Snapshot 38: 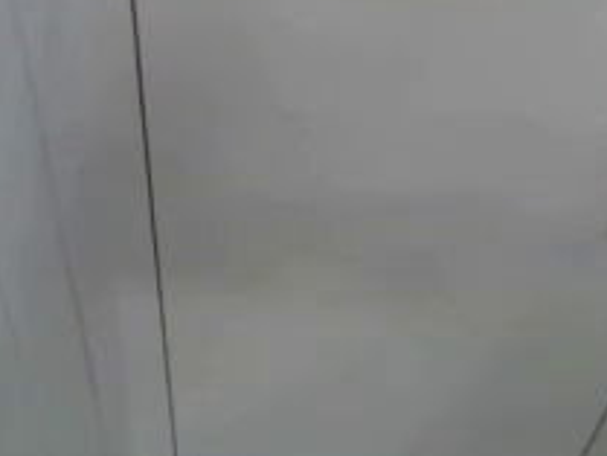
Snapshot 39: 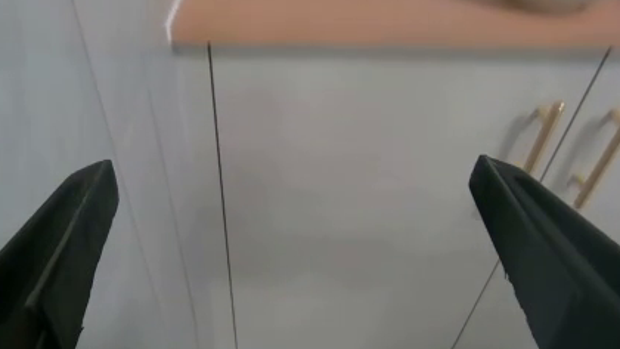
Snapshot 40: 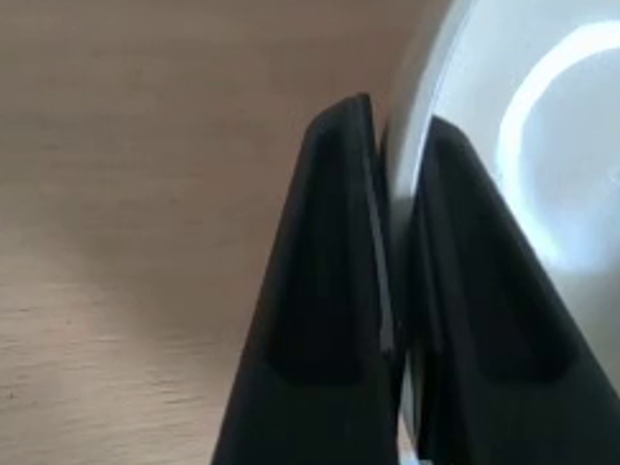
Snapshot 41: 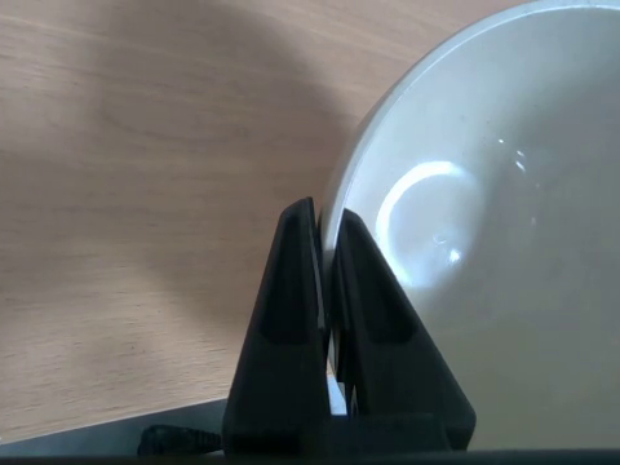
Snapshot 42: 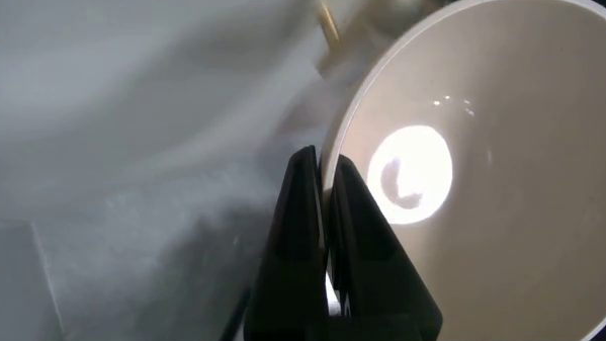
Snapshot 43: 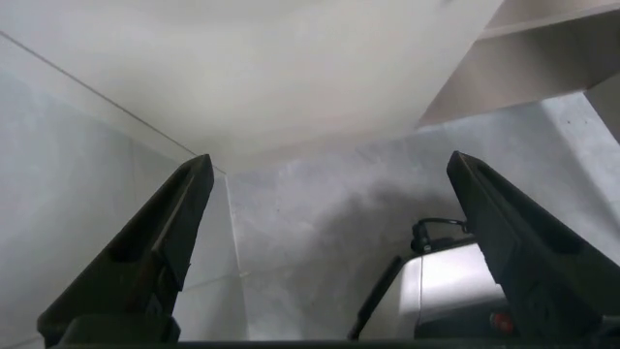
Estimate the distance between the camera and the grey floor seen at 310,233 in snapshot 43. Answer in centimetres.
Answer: 73.4 centimetres
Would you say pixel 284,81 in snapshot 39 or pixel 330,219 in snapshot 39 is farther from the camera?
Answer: pixel 330,219 in snapshot 39
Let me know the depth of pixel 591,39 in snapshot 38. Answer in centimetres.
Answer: 51.6 centimetres
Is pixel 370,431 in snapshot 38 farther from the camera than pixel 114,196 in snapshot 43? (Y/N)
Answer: Y
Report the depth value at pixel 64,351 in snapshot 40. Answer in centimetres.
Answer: 13.0 centimetres
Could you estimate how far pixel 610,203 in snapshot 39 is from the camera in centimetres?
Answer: 59.8 centimetres
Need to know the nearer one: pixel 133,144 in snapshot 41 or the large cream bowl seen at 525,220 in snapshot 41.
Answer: pixel 133,144 in snapshot 41
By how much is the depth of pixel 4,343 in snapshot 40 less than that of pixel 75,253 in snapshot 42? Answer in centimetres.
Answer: 48.5 centimetres
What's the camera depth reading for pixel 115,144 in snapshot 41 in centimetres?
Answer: 13.6 centimetres
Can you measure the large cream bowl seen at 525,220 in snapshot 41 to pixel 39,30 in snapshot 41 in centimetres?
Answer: 20.2 centimetres
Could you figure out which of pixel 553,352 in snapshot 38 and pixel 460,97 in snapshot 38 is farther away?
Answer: pixel 553,352 in snapshot 38
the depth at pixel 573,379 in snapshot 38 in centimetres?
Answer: 77.8 centimetres
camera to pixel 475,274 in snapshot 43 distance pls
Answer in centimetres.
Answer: 48.1 centimetres
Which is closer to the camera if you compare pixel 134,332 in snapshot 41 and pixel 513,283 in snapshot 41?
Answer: pixel 134,332 in snapshot 41
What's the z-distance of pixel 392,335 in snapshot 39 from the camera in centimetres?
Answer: 78.1 centimetres
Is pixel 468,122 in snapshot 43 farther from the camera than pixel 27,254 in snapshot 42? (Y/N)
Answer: Y
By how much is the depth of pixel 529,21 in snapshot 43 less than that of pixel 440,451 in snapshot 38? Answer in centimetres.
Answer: 49.7 centimetres
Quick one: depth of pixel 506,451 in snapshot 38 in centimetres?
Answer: 86.8 centimetres
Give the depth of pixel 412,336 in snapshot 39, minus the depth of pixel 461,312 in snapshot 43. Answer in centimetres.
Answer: 31.4 centimetres
